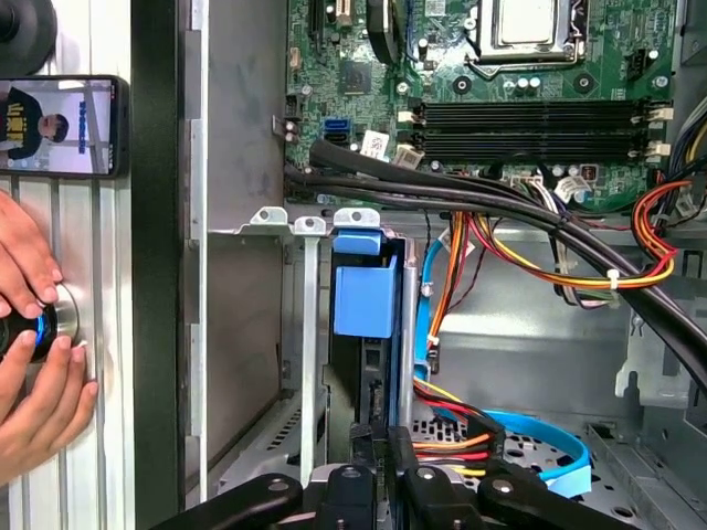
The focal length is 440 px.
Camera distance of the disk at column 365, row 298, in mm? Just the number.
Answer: 164
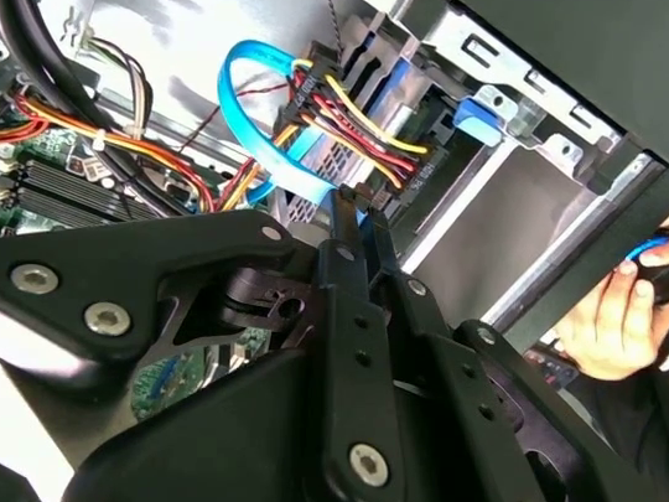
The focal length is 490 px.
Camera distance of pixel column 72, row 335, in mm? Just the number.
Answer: 63
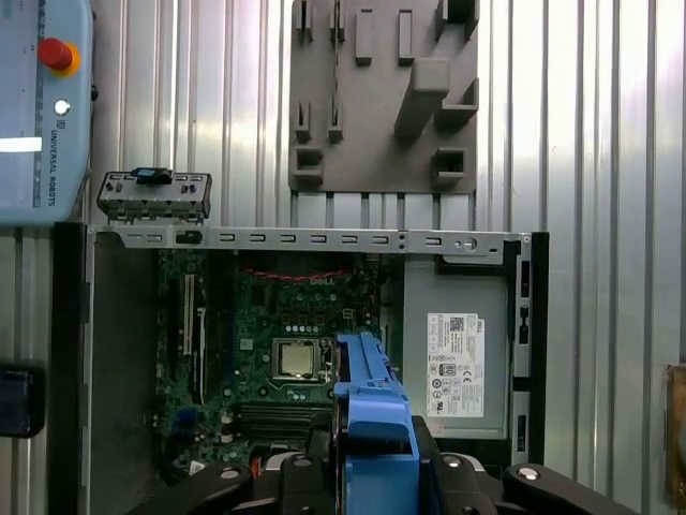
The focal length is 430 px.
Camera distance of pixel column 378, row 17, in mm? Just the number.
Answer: 462
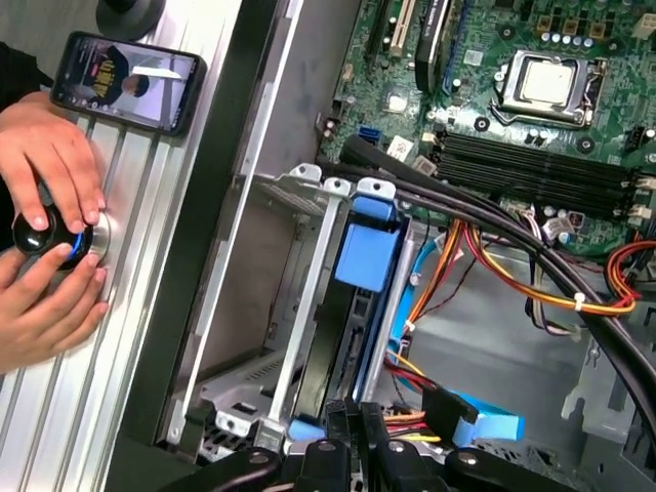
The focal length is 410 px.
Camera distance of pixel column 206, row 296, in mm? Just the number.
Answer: 186
